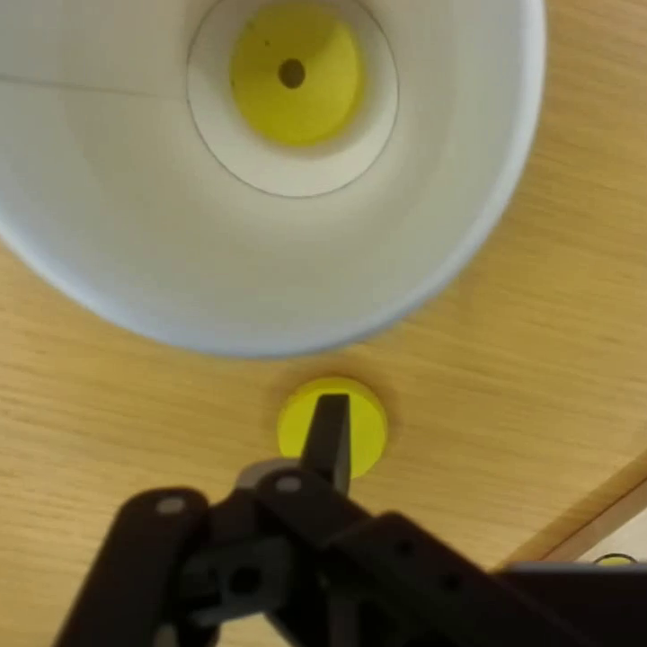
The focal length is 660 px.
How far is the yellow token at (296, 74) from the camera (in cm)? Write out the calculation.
True size ~ 3.8 cm
Endpoints: (231, 74), (364, 74)
Size in pixels = 364 - 231 = 133 px
Depth = focal length * true size / size in pixels = 660 * 3.8 / 133 = 18.9 cm
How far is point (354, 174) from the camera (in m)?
0.199
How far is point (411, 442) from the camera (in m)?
0.232
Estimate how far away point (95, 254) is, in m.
0.106
